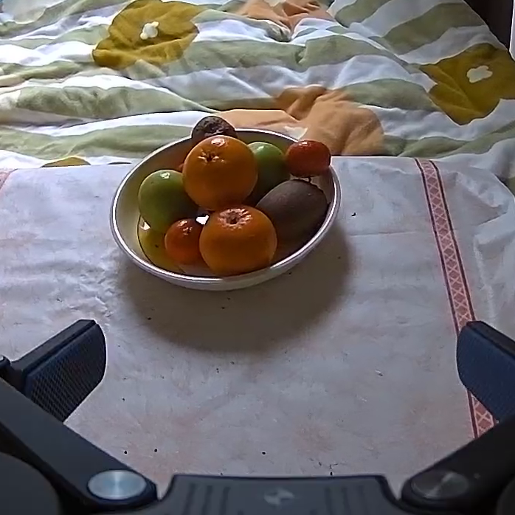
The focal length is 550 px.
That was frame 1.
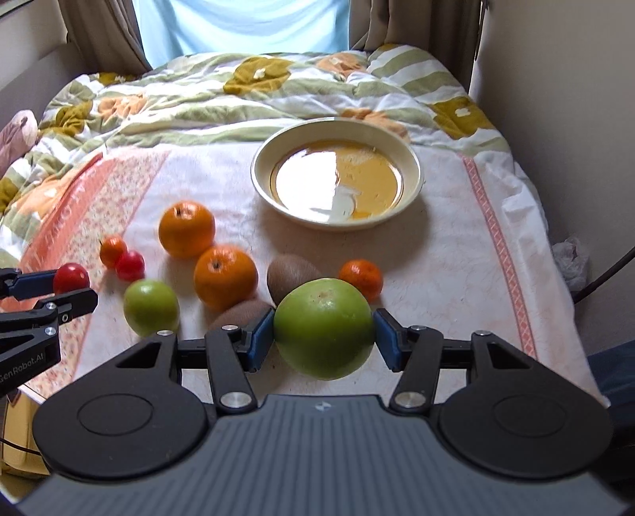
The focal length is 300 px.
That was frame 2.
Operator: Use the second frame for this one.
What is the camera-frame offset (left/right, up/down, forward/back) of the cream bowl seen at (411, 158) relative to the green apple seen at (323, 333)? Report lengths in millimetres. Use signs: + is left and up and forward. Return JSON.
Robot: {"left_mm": -108, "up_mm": 139, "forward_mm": 226}
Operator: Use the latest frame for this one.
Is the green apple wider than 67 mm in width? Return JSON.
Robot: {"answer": false}
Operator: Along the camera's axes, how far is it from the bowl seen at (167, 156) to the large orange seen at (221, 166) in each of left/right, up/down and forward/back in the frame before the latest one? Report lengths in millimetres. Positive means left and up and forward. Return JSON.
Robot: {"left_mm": -62, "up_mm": -15, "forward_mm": -97}
